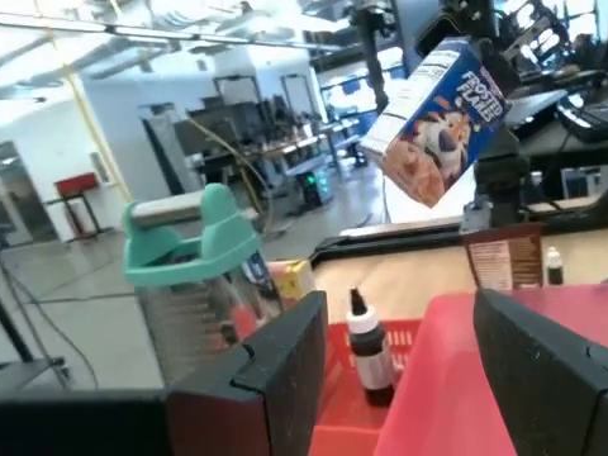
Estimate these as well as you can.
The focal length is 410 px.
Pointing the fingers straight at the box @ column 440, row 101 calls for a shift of 0.052 m right and 0.041 m up.
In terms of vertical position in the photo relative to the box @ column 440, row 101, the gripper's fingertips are further down.
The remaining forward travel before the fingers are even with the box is 0.241 m.
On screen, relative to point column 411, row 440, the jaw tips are higher.
